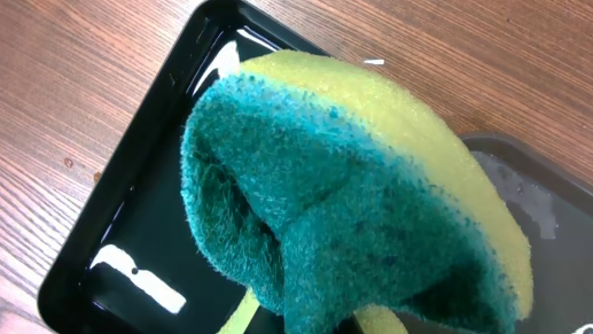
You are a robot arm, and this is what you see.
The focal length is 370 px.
If I'm looking through this camera, how far away is the point at (x=68, y=326) (millimeters)? A rough figure will do. Format: JSON
Answer: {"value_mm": 278}
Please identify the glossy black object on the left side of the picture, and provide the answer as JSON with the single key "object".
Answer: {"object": "tray"}
Tell me the distance from the viewpoint to the sponge near (x=340, y=217). Use millimeters. A rough figure will do. Format: JSON
Answer: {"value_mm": 62}
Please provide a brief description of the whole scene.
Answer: A fuzzy teal and yellow sponge-like item occupies the centre of the view, above a glossy black tray. The tray rests on a brown wood-grain surface, and another dark, smooth surface is visible on the right. Small droplets that resemble water are visible on the wood-grain surface.
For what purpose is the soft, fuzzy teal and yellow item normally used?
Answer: It is normally used for wiping or scrubbing surfaces clean.
Which sits in front relative to the camera, the point at (x=36, y=106) or the point at (x=251, y=266)? Format: JSON
Answer: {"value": "point at (x=251, y=266)"}
